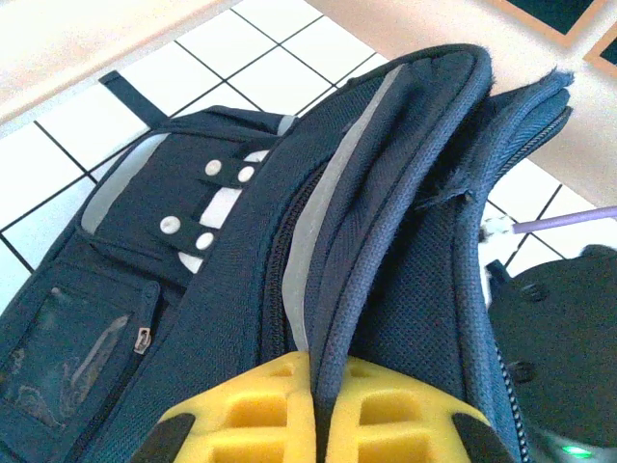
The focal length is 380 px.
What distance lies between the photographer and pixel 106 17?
450mm

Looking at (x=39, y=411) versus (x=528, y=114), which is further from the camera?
(x=39, y=411)

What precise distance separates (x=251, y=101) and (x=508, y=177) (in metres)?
0.333

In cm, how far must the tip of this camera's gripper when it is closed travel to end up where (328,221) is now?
3.7

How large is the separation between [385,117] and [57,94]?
1.606ft

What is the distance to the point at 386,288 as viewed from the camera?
0.086 meters

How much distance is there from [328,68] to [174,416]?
20.35 inches

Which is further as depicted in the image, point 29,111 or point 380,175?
point 29,111

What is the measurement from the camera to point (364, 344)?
8.4 centimetres

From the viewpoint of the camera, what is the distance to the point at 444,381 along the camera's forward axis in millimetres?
71

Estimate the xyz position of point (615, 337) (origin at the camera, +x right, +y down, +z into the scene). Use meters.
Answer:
(0.087, 0.029, 0.106)

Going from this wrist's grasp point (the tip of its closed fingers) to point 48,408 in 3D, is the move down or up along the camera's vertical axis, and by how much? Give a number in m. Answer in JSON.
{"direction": "down", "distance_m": 0.096}

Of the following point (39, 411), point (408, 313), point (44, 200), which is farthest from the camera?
point (44, 200)

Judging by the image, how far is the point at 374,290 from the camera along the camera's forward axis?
87 millimetres

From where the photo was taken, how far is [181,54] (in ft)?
1.622

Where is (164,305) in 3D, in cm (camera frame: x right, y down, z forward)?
(-11.4, 5.7, 30.6)

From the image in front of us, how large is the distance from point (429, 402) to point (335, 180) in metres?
0.057

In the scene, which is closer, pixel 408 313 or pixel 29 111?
pixel 408 313

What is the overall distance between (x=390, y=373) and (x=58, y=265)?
1.127 feet

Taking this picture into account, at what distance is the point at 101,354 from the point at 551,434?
0.297 m

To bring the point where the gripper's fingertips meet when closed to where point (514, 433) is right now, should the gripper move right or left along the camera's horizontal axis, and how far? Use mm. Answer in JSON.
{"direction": "right", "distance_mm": 39}

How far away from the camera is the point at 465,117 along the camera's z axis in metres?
0.088

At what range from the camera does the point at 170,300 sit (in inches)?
12.03

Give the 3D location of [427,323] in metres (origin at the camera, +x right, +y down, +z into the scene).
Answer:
(0.024, 0.018, 0.077)

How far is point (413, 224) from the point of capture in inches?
3.45

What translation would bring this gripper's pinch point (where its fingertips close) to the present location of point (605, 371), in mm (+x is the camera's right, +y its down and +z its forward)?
(80, 3, 9)

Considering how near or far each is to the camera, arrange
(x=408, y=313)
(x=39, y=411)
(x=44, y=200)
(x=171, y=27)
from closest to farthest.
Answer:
1. (x=408, y=313)
2. (x=39, y=411)
3. (x=44, y=200)
4. (x=171, y=27)
